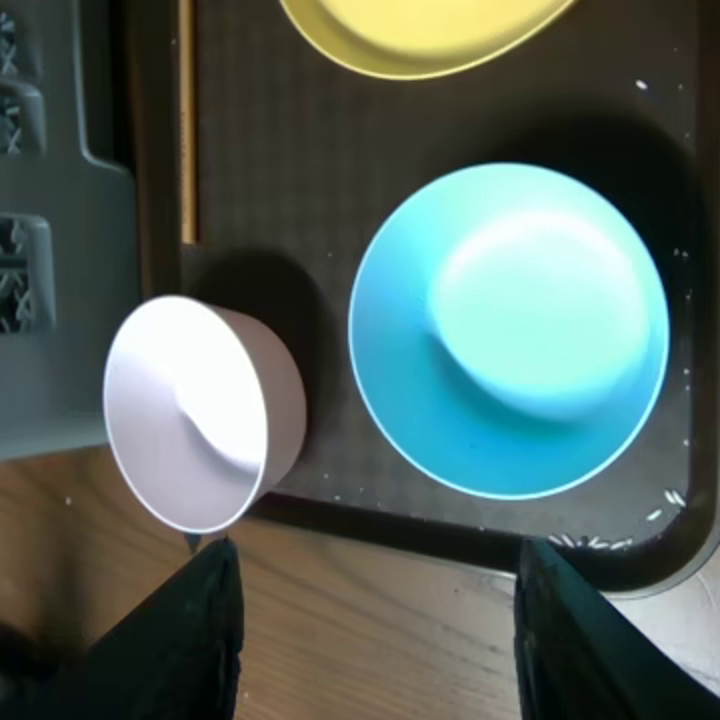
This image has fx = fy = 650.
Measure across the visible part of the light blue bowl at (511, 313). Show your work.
Actual size ≈ 12.1 cm
Edges: (434, 182), (583, 481)
Apparent size = √((583 − 434)² + (481 − 182)²) = 334 px
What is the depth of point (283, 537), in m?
0.363
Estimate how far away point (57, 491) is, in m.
0.479
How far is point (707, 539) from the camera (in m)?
0.234
